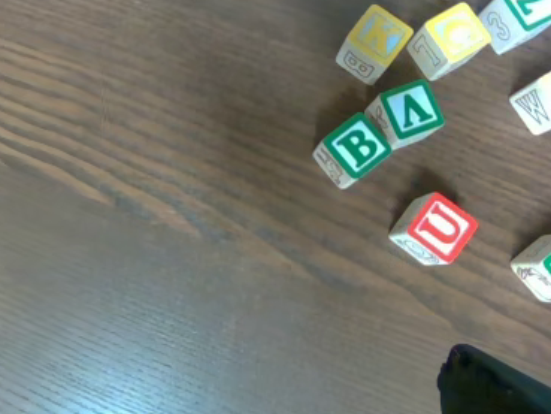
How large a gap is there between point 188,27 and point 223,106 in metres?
0.061

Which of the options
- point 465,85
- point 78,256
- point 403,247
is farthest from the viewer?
point 465,85

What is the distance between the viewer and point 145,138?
305 mm

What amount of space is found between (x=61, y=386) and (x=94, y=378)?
0.067ft

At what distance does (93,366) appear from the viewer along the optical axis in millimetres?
281

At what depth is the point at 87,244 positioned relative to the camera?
11.45 inches

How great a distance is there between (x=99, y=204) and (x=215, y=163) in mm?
78

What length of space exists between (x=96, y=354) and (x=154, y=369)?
1.44 inches

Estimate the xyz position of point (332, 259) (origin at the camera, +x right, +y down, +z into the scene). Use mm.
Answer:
(33, 32, 308)

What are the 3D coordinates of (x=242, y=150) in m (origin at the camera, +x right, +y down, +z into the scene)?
(-0.022, -0.036, 0.312)

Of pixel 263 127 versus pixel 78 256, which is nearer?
pixel 78 256

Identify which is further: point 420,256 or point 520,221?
point 520,221

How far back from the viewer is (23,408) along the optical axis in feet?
0.892

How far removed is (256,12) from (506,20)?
0.154m

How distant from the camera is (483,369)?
3.52 inches

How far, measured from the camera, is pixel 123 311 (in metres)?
0.288

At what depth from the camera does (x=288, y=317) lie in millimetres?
300

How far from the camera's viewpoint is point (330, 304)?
304 mm

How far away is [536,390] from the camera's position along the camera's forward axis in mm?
80

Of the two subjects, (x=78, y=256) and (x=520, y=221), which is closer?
(x=78, y=256)

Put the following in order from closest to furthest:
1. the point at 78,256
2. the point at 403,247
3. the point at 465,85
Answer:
1. the point at 78,256
2. the point at 403,247
3. the point at 465,85

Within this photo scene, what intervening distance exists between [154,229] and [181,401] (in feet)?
0.343

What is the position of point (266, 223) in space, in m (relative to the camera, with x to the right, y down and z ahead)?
(-0.007, 0.010, 0.306)
